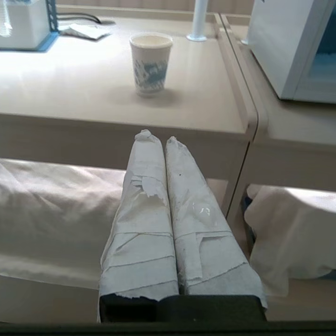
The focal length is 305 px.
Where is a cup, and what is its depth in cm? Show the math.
Location: (150, 63)
Edge pixels: (150, 33), (155, 92)
Size in the image = √((155 - 150)² + (92 - 33)²) = 59 px
Physical size ≈ 10.6 cm
Distance from the camera = focal length · physical size / size in the image = 305 · 10.6 / 59 = 54.8 cm
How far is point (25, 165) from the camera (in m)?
0.852
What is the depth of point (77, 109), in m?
0.512
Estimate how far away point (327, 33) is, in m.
0.571
